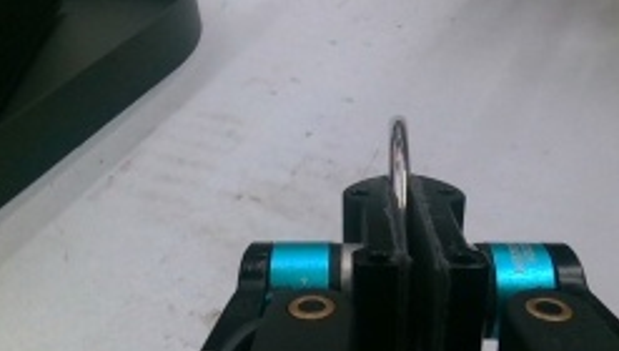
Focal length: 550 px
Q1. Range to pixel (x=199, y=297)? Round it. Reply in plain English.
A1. 19 centimetres, roughly.

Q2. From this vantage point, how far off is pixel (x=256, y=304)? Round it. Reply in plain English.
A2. Depth: 8 centimetres.

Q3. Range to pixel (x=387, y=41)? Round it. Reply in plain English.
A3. About 31 centimetres.

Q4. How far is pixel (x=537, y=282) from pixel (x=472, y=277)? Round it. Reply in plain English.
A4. About 1 centimetre apart.

